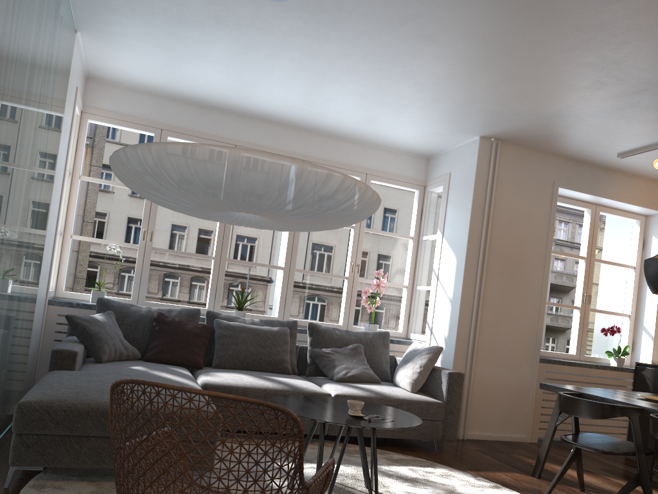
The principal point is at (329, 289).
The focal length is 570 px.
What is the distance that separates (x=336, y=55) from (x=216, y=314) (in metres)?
2.28

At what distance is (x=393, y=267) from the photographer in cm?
5526

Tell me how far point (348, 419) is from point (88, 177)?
11.6 feet

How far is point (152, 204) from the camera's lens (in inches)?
205

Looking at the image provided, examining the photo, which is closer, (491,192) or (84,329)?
(84,329)

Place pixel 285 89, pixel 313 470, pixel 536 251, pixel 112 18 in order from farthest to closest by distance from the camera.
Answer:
pixel 536 251, pixel 285 89, pixel 112 18, pixel 313 470

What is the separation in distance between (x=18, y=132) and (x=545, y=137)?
13.8 feet

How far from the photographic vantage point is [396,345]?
5695mm

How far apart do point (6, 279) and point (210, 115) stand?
2.96m

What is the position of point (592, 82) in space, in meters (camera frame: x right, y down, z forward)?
(1.81, -1.43, 3.90)

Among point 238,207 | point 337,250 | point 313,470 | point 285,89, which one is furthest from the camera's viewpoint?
point 337,250

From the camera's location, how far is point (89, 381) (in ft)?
10.4

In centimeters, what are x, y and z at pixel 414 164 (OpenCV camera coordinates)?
(92, -135, 611)

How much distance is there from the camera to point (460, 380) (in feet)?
14.9

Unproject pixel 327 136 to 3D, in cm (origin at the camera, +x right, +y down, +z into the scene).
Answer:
(-2, -156, 578)

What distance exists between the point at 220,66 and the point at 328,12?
1.32 meters

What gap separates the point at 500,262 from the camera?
5.35 meters

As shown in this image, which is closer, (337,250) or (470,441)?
(470,441)

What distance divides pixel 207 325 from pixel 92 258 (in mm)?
58758

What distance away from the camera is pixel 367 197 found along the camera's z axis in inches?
112

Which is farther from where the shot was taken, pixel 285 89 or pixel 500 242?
pixel 500 242

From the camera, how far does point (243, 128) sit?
18.0ft

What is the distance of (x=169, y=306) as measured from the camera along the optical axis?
17.3 feet
